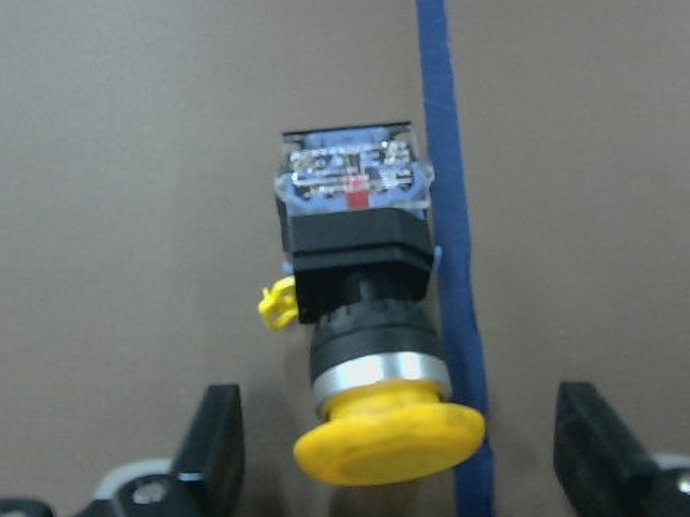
Q: Looking at this photo, what's the depth of the spot at x=655, y=186? Reply in plain English.
A: The range from the camera to the spot at x=655, y=186 is 19.2 centimetres.
Q: Judge whether the spot at x=302, y=84 lies more than 43 centimetres away from the camera.
A: no
Q: If I drew a straight line from the spot at x=302, y=84 to the spot at x=655, y=186, how long would it be? Reply in plain English.
A: The distance separating the spot at x=302, y=84 and the spot at x=655, y=186 is roughly 10.7 centimetres.
